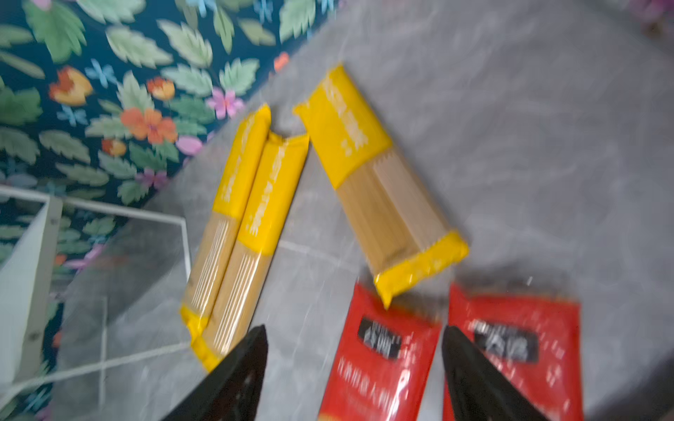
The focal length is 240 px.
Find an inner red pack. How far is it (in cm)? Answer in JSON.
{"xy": [380, 370], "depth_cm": 20.3}
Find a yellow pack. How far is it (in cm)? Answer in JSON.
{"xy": [410, 241], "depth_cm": 21.5}
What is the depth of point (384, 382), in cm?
19.9
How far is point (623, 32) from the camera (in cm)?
19.9
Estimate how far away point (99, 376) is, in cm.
45.8
